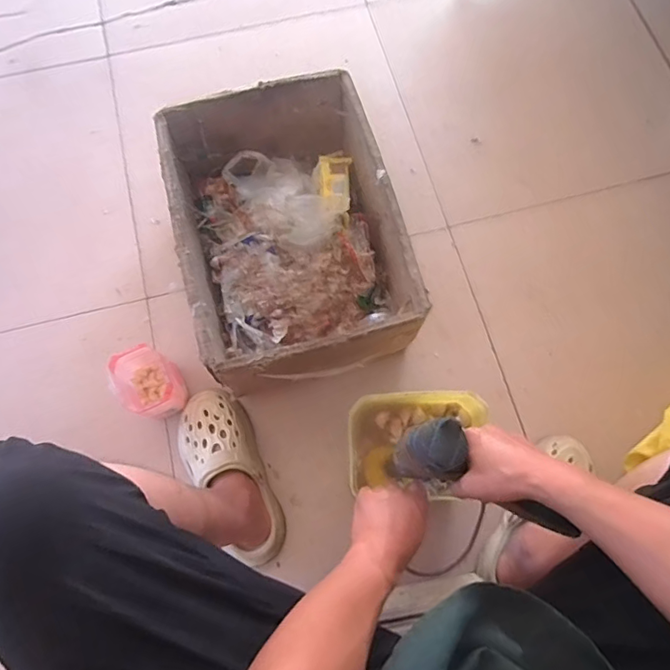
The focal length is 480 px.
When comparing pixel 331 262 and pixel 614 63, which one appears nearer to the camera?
pixel 331 262

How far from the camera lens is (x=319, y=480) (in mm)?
800

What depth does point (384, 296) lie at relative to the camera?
85.7cm

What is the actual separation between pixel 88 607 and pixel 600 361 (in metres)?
0.859

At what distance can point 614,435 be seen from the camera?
0.826 meters

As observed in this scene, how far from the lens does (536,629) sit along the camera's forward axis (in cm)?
39.7

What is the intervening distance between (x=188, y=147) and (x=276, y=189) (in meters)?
0.165

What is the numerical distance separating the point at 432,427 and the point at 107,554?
31.4 cm

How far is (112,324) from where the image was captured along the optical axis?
2.839ft

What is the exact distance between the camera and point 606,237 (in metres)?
0.906

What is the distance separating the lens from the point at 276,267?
80.8cm

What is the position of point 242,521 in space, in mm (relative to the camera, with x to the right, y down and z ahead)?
(-123, 249, 642)

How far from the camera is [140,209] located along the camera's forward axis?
3.062 ft

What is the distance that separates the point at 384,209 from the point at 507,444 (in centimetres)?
39.4

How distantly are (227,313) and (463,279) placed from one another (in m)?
0.435

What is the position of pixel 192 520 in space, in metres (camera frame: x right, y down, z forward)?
(-0.153, 0.200, 0.516)

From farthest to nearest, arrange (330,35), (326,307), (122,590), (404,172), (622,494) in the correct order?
(330,35) → (404,172) → (326,307) → (622,494) → (122,590)

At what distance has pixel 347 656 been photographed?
36.4 cm

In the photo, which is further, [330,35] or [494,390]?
[330,35]

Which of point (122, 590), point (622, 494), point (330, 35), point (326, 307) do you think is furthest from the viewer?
point (330, 35)

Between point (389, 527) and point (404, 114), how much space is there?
2.715 ft

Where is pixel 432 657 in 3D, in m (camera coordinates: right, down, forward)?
(0.072, 0.239, 0.357)

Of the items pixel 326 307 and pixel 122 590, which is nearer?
pixel 122 590
